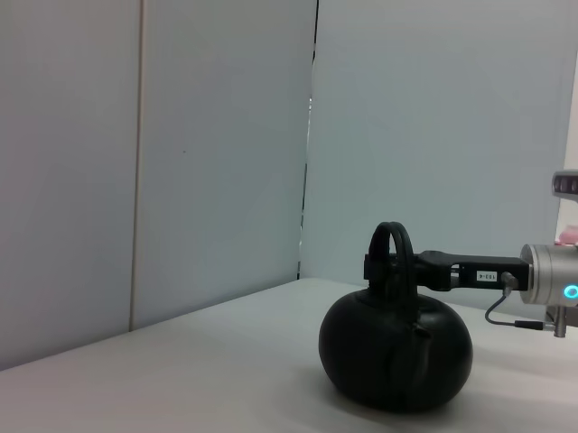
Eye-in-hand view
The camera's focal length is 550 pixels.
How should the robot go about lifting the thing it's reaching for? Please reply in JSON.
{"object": "round black vessel", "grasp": "hold the raised loop at the top securely", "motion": "lift slowly and keep it upright", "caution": "it may contain liquid, so avoid tilting it"}

Of the teapot near column 397, row 356 and the point at column 467, row 223, which lies nearer to the camera?
The teapot near column 397, row 356 is nearer.

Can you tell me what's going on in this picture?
A robot arm with a black gripper is reaching in from the right to a round black teapot-like vessel on a white surface, with pale panels behind it.

I'm wondering how far the teapot near column 397, row 356 is from the point at column 364, row 78.
Looks like 58.4 centimetres.

Distance of the point at column 364, row 78 from the lens?
90.0 centimetres, roughly.

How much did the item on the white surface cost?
Can't tell from the photo.

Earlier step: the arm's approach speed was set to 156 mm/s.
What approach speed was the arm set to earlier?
The approach speed was set to 156 mm/s.

